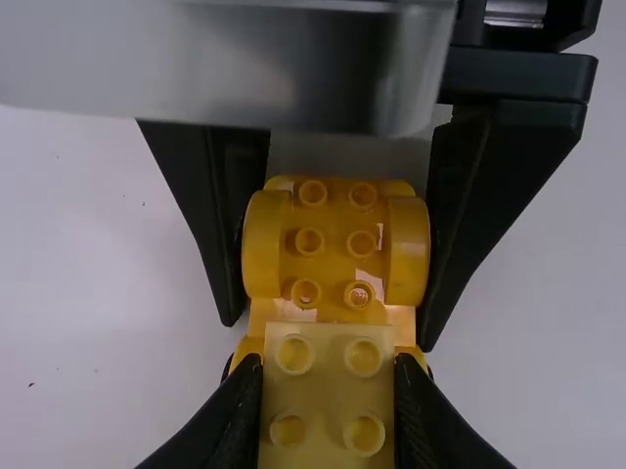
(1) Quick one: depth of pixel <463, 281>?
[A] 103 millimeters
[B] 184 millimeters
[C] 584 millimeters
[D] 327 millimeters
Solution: [A] 103 millimeters
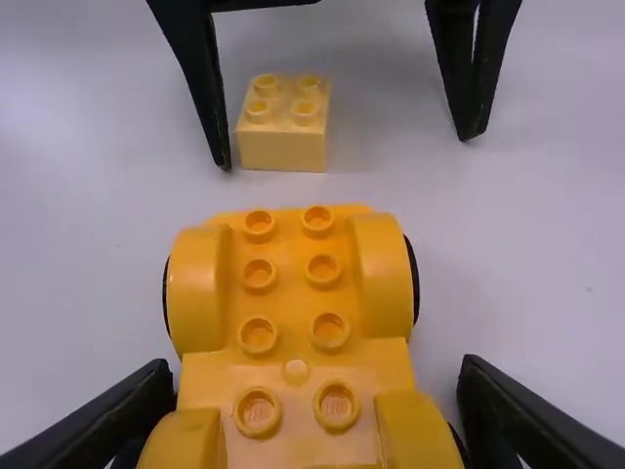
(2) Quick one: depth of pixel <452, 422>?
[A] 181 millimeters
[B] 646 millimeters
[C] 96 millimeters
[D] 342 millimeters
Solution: [C] 96 millimeters
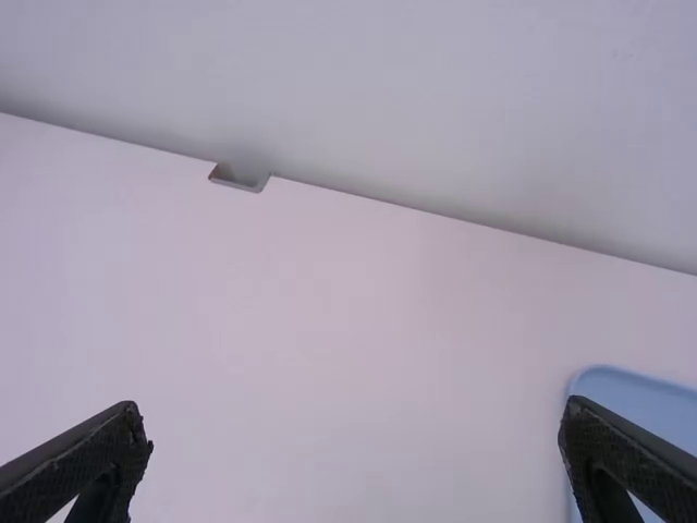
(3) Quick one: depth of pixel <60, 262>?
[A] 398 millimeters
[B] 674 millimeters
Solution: [A] 398 millimeters
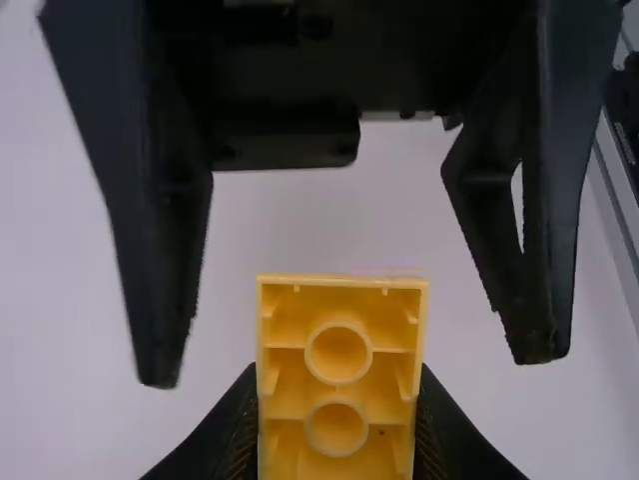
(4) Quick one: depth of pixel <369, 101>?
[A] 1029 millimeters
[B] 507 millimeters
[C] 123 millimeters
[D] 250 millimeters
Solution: [C] 123 millimeters
